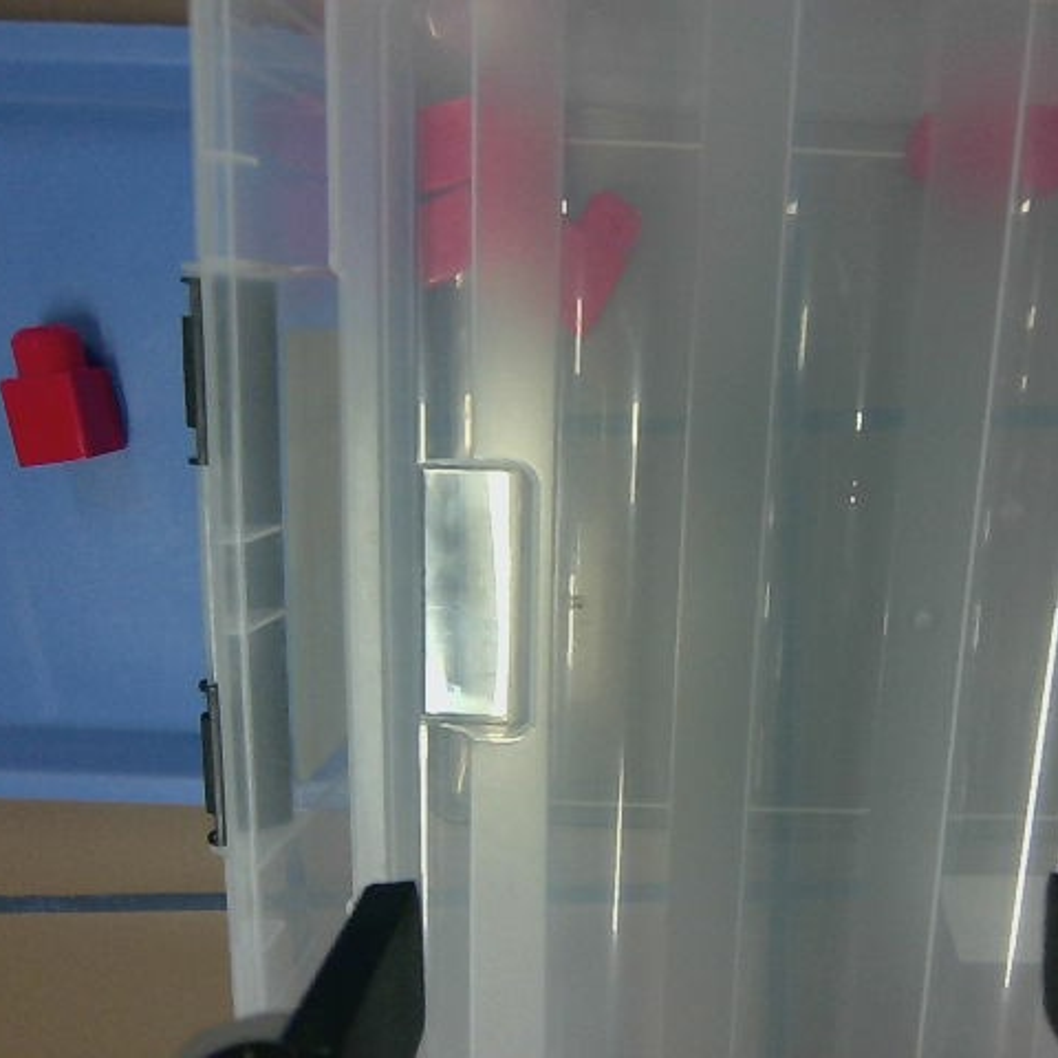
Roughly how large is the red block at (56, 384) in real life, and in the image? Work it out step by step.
True span ≈ 5.6 cm
Opposite edges: (43, 327), (73, 458)
Apparent span = √((73 − 43)² + (458 − 327)²) = 134 px
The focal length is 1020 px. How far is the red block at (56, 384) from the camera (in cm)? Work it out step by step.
Depth = focal length × true span ÷ apparent span = 1020 × 5.6 ÷ 134 = 42.6 cm
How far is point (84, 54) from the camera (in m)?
0.40
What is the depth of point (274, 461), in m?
0.31
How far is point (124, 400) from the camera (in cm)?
45.2
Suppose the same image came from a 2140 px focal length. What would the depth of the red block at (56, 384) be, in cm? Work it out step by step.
Depth = focal length × true span ÷ apparent span = 2140 × 5.6 ÷ 134 = 89.4 cm
